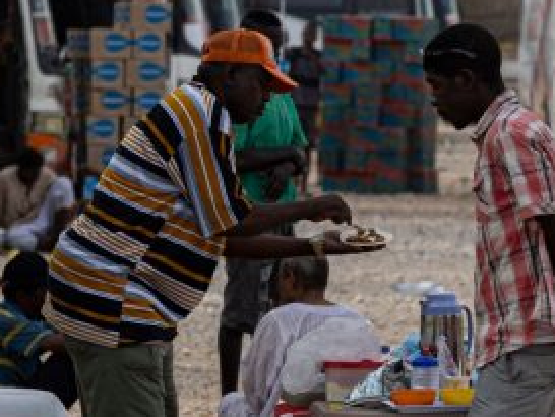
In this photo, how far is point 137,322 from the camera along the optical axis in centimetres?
1183

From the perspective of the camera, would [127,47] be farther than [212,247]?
Yes

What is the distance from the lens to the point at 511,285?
1124 centimetres

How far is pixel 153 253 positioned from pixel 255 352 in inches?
187

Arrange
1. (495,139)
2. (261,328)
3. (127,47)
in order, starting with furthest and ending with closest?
(127,47), (261,328), (495,139)

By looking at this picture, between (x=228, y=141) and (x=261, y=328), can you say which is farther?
(x=261, y=328)

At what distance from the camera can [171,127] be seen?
465 inches

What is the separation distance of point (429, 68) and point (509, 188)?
0.39 metres

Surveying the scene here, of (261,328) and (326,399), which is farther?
(261,328)

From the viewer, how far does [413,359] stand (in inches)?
463

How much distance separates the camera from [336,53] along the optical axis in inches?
1819

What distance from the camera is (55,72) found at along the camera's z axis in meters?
36.4

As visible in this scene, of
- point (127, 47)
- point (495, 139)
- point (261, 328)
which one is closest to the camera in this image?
point (495, 139)

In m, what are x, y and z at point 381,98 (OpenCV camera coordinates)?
(1.06, -1.12, 46.45)

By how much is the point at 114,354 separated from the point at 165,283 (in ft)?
0.81

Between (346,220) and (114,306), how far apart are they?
81cm

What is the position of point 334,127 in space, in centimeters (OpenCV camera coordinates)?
(58, -83, 4661)

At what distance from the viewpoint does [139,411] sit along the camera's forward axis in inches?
468

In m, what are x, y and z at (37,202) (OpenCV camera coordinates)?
(-1.75, -0.04, 33.24)

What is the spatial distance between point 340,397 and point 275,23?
23.0ft

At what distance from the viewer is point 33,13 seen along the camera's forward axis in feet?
120

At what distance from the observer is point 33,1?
36400 mm

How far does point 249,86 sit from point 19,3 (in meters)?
24.5
